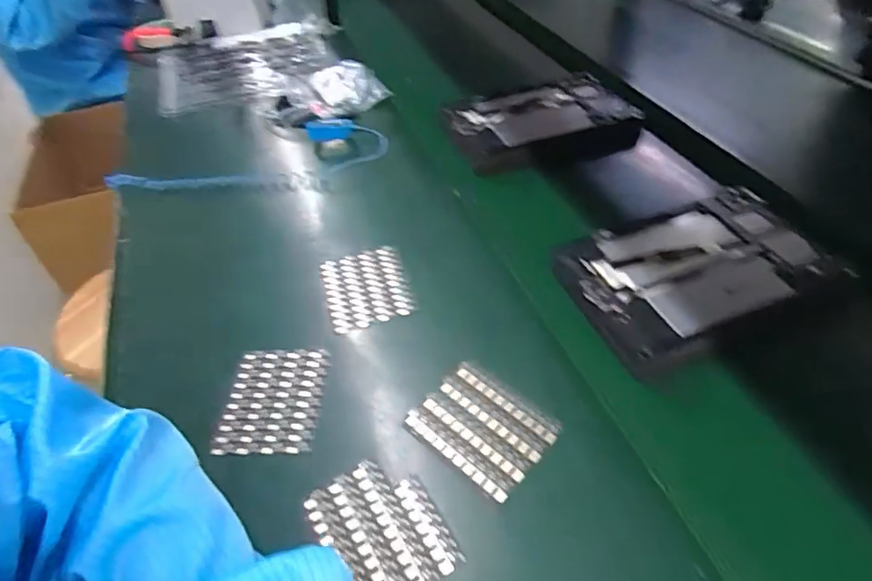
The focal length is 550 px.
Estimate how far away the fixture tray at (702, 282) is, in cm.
53.3
